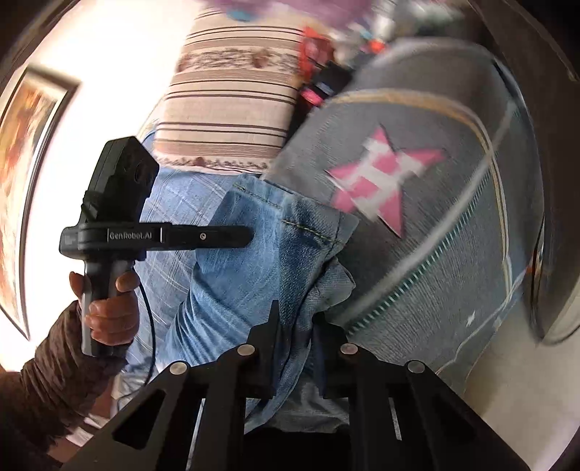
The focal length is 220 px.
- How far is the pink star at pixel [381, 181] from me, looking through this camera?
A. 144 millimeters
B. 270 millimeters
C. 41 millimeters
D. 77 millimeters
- A. 144 millimeters
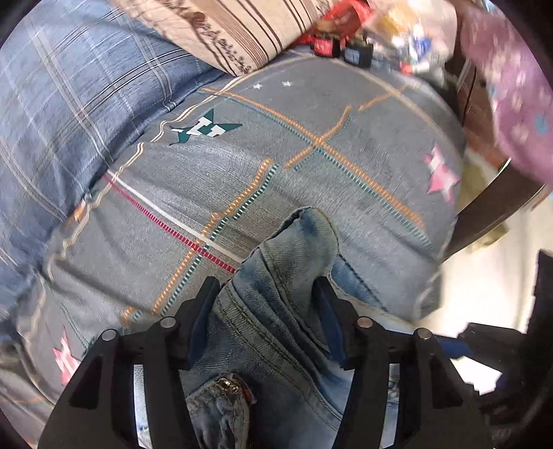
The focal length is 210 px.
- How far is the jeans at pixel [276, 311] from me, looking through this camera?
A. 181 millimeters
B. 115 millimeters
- B. 115 millimeters
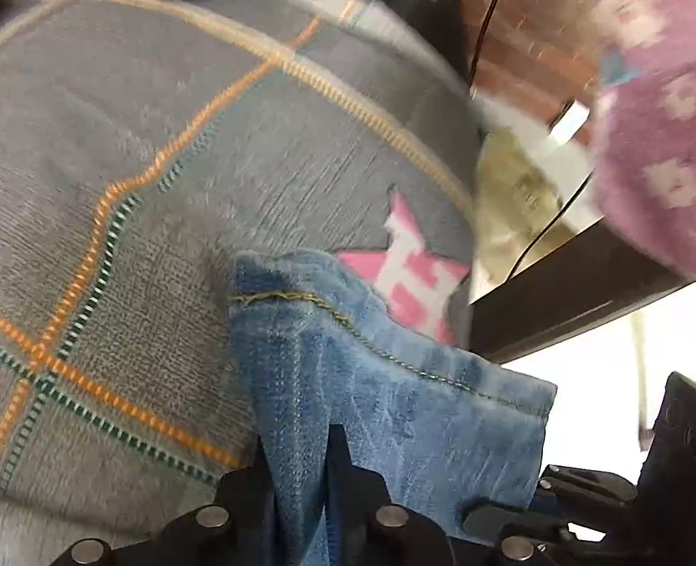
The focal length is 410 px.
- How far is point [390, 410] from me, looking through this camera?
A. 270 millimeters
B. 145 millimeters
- B. 145 millimeters
